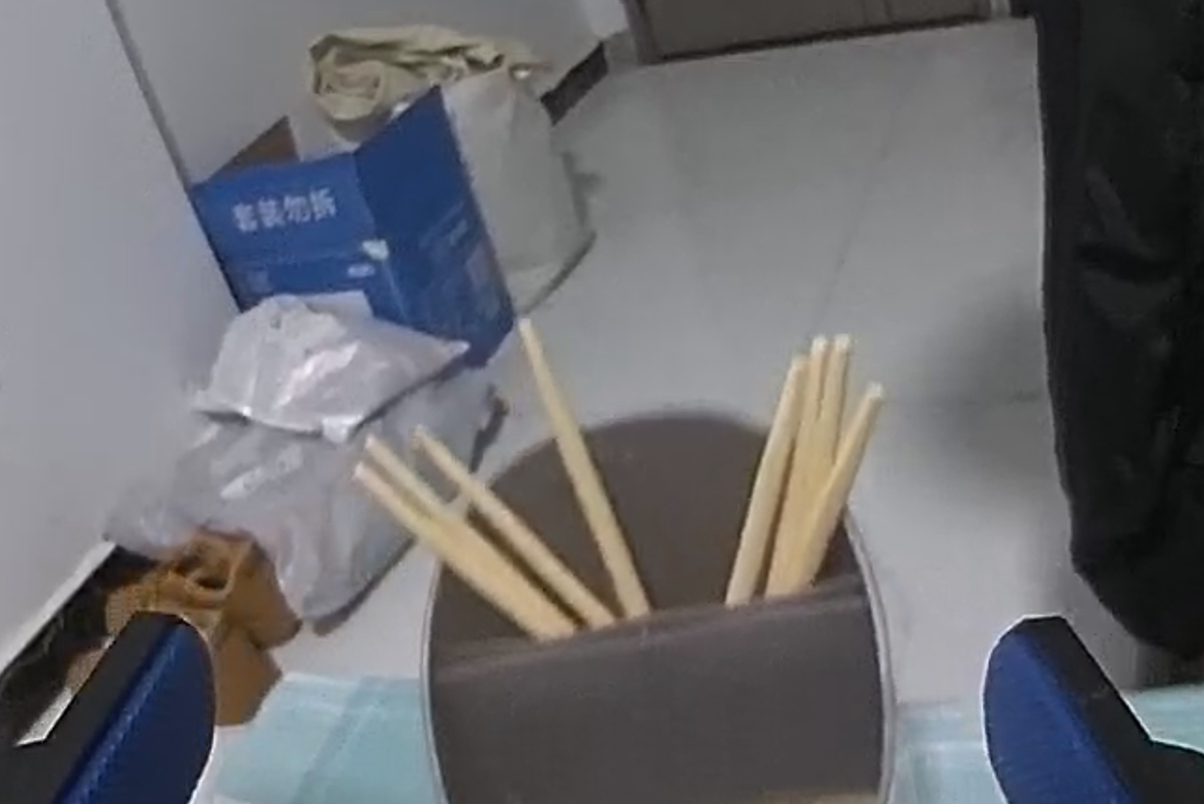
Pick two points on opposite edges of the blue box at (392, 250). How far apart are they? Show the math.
Actual size ≈ 34.2 cm
Edge pixels: (246, 306), (479, 218)
Apparent size = √((479 - 246)² + (306 - 218)²) = 249 px
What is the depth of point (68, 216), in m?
1.29
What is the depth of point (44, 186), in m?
1.26
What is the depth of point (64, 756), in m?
0.09
